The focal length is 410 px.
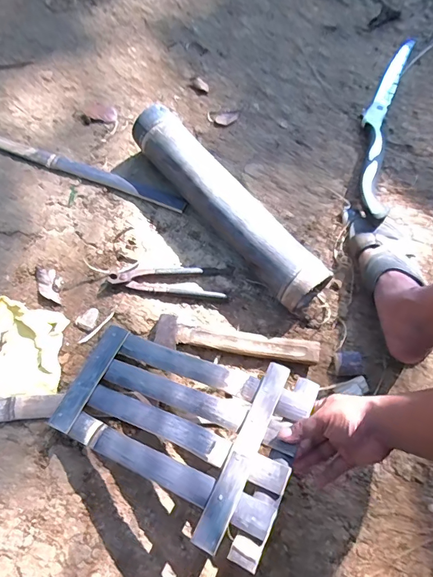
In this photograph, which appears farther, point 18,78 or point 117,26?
point 117,26

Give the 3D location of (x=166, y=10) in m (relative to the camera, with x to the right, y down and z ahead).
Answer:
(-0.130, -0.722, 1.066)

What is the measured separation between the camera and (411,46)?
3.483 feet

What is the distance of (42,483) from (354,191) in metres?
0.759

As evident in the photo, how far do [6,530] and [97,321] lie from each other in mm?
323

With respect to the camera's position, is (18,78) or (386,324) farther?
(18,78)

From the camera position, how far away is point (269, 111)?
93.0cm

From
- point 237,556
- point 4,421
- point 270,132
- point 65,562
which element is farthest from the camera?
point 270,132

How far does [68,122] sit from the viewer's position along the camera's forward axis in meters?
0.892

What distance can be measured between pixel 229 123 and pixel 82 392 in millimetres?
637

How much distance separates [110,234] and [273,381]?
0.417m

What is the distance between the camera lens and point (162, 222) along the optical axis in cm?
78.8

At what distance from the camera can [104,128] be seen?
88.3 cm

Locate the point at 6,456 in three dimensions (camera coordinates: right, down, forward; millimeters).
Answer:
(-312, 248, 607)

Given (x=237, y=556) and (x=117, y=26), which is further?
(x=117, y=26)

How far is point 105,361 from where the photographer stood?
64.9 centimetres

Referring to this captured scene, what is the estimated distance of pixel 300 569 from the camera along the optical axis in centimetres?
56.7

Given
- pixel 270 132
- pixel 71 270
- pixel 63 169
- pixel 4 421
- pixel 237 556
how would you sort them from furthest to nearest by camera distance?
pixel 270 132 > pixel 63 169 > pixel 71 270 > pixel 4 421 > pixel 237 556

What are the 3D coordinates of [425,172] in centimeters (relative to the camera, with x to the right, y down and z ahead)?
(44.1, -24.5, 86.4)

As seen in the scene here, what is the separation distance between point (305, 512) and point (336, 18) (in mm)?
1183

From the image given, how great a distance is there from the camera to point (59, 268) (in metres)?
0.738

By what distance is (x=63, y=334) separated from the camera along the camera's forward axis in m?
0.690

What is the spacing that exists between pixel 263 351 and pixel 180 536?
293 millimetres
